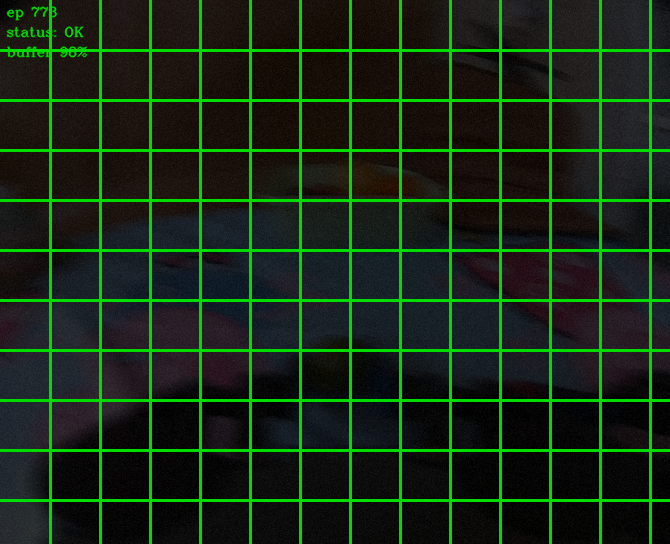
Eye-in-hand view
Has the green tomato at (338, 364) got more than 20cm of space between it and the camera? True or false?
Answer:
false
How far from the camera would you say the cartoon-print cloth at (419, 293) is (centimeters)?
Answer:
22.5
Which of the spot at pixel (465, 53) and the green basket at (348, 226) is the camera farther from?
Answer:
spot at pixel (465, 53)
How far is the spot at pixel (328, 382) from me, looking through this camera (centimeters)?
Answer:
13.6
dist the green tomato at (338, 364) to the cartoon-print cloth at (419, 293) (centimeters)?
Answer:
11.1
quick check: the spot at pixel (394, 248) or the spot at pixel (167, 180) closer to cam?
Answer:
spot at pixel (394, 248)
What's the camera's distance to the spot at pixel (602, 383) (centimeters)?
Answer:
14.5
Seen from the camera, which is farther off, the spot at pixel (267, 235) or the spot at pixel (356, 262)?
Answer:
spot at pixel (267, 235)
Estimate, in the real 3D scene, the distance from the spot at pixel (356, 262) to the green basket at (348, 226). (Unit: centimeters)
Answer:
3.1
